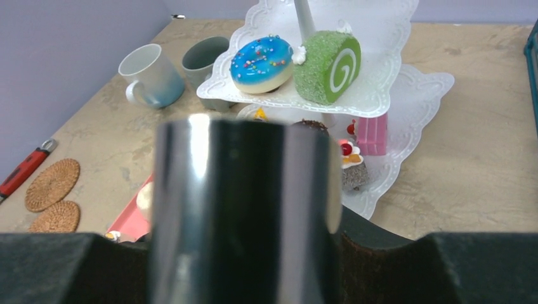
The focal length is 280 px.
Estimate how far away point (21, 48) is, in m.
0.561
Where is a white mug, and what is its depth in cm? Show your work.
Pixel: (155, 88)
Opposite edges: (133, 51), (164, 106)
Apparent size = √((164 − 133)² + (106 − 51)²) = 63 px
Physical size ≈ 11.8 cm
Distance = focal length × physical size / apparent size = 280 × 11.8 / 63 = 52.4 cm
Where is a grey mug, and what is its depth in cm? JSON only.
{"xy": [200, 56], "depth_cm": 48.3}
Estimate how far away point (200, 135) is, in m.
0.061
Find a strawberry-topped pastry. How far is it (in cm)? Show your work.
Pixel: (355, 177)
Opposite edges: (352, 141), (356, 190)
Apparent size = √((356 − 352)² + (190 − 141)²) = 49 px
Physical size ≈ 5.4 cm
Distance = focal length × physical size / apparent size = 280 × 5.4 / 49 = 30.9 cm
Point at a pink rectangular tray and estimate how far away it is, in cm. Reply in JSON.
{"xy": [129, 224], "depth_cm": 39.3}
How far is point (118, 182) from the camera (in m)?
0.453
